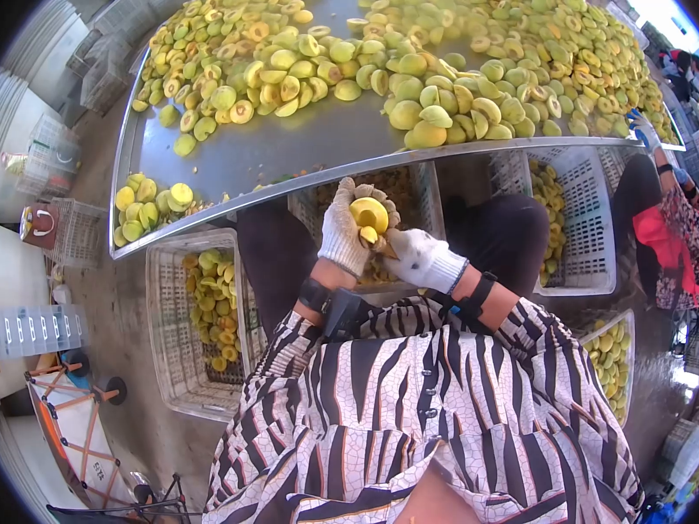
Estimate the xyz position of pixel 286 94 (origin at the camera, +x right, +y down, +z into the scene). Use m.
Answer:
(-0.134, -0.351, 0.472)

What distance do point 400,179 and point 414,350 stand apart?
616 millimetres

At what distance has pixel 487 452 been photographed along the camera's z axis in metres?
0.157

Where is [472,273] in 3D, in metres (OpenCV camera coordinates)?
(0.172, 0.017, 0.350)

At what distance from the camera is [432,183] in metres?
0.605

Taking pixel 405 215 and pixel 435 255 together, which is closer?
pixel 435 255

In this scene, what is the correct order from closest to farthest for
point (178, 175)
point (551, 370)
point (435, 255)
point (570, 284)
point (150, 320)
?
point (551, 370)
point (435, 255)
point (178, 175)
point (150, 320)
point (570, 284)

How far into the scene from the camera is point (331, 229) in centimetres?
36.8

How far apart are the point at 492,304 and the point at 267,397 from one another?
1.048ft

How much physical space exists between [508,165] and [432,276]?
618 millimetres

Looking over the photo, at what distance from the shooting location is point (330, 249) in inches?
14.24

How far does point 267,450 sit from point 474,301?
31.5 centimetres

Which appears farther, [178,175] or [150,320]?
[150,320]

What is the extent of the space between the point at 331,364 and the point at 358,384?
0.150 feet

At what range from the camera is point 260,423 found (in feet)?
0.801

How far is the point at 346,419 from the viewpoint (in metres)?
0.218

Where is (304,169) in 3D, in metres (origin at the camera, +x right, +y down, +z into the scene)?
(-0.088, -0.179, 0.495)

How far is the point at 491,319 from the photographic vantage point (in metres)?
0.329

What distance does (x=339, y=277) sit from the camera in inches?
14.30

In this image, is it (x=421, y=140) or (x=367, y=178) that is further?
(x=367, y=178)

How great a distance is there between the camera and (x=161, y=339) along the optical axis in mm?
668

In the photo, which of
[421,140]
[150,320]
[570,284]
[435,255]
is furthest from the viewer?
[570,284]

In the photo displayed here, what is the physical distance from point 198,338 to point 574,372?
1057 mm
